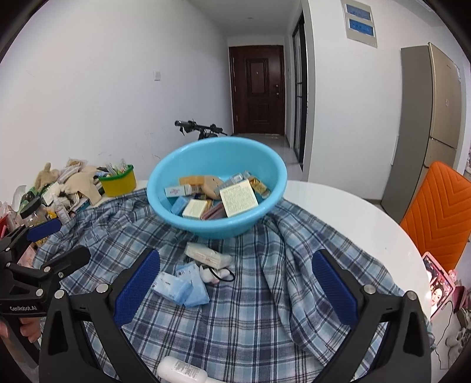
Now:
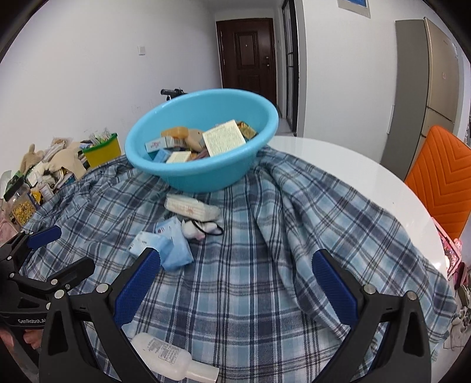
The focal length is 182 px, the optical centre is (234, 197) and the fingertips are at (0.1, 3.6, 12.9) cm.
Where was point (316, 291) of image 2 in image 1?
[306, 329]
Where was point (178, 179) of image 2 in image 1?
[196, 232]
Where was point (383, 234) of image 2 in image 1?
[370, 281]
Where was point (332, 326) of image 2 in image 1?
[317, 355]
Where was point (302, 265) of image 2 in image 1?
[297, 309]
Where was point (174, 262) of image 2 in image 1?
[194, 302]
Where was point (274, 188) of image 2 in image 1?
[279, 240]
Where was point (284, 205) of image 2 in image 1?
[286, 256]
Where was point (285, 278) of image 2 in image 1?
[283, 317]
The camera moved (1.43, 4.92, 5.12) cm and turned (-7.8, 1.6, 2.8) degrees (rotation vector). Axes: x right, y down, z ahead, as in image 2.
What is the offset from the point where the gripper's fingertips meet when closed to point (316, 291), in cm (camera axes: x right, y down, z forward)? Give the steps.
In image 1: (306, 329)
Lens distortion: too large to triangulate
Depth by eye ≈ 15.8 cm
Right of the camera ≈ 8.6 cm
Down from the camera ≈ 9.9 cm
From the fingertips = (right, down, depth) - fingertips = (8.6, 9.9, 15.8) - (0.1, 3.6, 12.9) = (8.5, 6.3, 2.9) cm
Between the fingers? no
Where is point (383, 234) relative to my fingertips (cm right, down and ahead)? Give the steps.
In image 1: (370, 281)
Lens distortion: too large to triangulate
Depth by eye ≈ 21.5 cm
Right of the camera ≈ 24.1 cm
Down from the camera ≈ 6.0 cm
From the fingertips = (right, down, depth) - fingertips = (24.1, 6.0, 21.5) - (0.1, 3.6, 12.9) = (24.0, 2.4, 8.6) cm
Between the fingers? no
